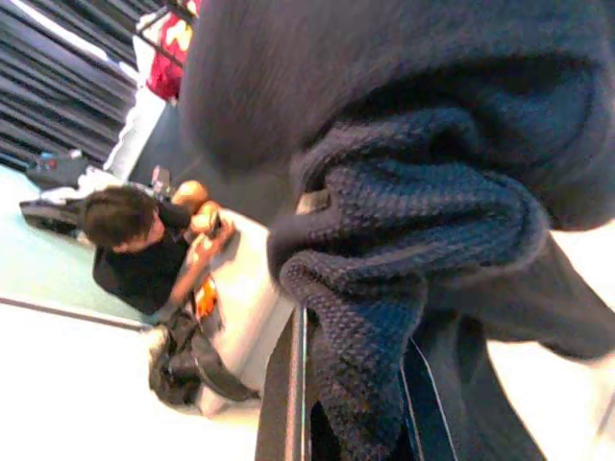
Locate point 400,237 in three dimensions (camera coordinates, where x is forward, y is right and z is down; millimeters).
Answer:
(64, 14, 1)

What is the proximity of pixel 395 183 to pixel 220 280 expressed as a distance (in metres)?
1.165

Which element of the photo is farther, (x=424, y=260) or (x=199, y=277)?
(x=199, y=277)

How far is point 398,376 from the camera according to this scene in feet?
0.206

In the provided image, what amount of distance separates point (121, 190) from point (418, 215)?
1242 millimetres

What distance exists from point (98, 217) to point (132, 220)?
0.289 ft

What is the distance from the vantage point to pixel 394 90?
0.205 feet

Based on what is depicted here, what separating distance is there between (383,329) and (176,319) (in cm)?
119.3

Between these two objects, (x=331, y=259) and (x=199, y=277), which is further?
(x=199, y=277)

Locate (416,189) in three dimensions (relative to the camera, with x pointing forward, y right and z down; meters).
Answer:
(0.062, 0.017, -0.006)

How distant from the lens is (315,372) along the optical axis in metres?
0.066

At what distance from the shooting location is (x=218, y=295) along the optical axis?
1153 mm

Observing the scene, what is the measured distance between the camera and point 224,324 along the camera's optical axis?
3.543 feet

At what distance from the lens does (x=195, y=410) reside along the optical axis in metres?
1.056

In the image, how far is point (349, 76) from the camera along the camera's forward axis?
67mm

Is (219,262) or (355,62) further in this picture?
(219,262)

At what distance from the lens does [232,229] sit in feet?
3.995

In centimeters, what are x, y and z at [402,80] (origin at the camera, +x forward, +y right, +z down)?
(6.1, 1.4, -2.4)

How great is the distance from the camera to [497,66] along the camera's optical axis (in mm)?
61

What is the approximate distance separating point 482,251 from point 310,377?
1.40 inches
